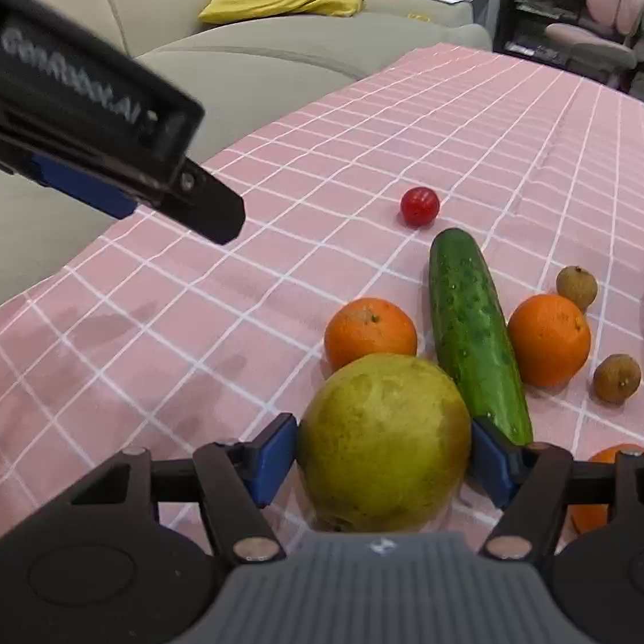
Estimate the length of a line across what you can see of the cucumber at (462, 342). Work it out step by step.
True span: about 3.6 cm
Opposite edges: (435, 350), (508, 331)
Span in pixels = sqrt((508 - 435)^2 + (350 - 331)^2) = 75 px
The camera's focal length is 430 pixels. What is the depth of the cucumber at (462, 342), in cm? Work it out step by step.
Distance from the camera = focal length * true span / span in pixels = 430 * 3.6 / 75 = 20.6 cm
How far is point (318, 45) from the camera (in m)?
0.725
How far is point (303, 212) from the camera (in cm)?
31.2
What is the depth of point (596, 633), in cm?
3.8
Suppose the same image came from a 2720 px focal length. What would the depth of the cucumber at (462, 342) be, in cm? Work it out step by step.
Distance from the camera = focal length * true span / span in pixels = 2720 * 3.6 / 75 = 130.6 cm
